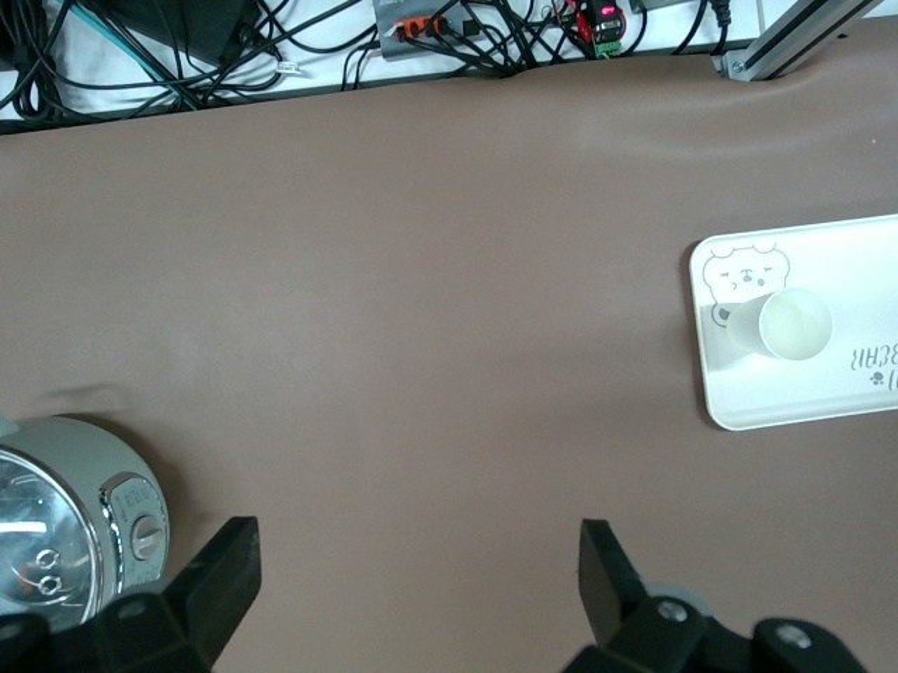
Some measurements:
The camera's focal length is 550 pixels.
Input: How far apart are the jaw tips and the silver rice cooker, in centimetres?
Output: 44.3 centimetres
